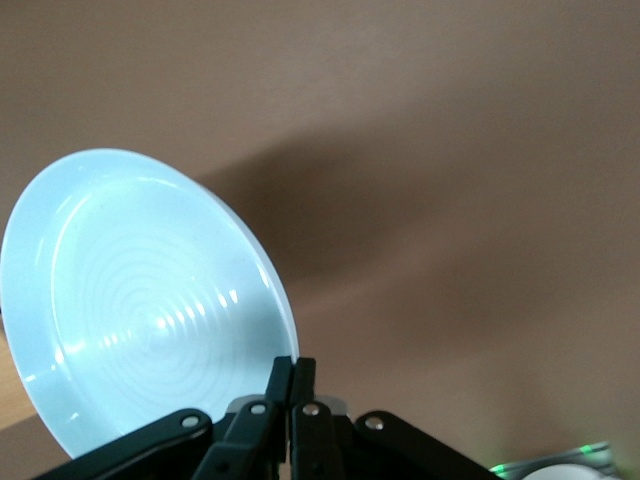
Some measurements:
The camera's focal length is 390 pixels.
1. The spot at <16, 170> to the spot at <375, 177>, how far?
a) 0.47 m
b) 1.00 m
a
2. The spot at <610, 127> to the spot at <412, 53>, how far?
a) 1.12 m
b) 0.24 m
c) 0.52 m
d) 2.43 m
b
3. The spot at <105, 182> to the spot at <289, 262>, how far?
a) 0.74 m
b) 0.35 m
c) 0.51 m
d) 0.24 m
b
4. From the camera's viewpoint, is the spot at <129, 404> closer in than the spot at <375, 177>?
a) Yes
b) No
a
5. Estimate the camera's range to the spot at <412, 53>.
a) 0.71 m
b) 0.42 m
b
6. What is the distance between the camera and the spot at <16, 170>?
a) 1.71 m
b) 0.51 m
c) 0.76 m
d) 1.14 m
b
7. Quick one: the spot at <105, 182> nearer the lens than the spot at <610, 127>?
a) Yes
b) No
a
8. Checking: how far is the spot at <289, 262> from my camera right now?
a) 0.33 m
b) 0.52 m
b
